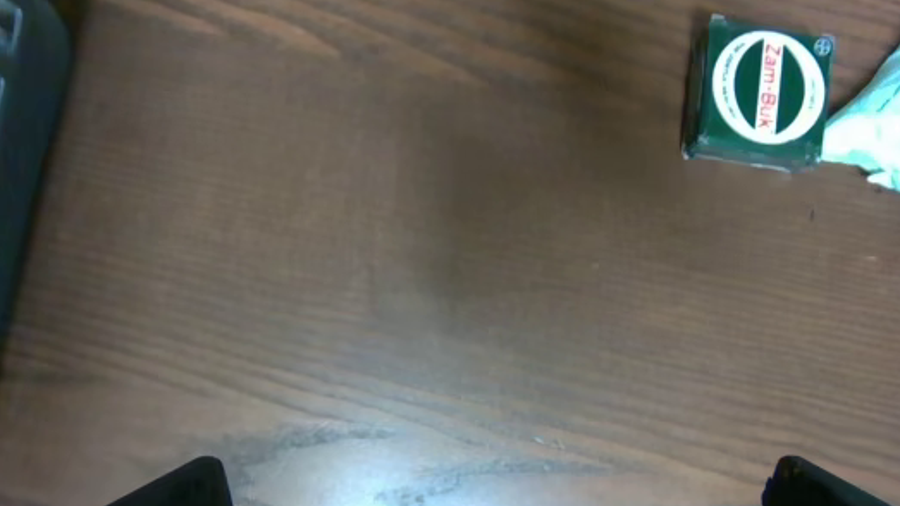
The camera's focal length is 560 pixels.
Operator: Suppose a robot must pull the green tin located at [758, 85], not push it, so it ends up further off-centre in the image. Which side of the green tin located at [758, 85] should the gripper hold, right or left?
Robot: Right.
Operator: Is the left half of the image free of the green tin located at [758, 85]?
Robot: Yes.
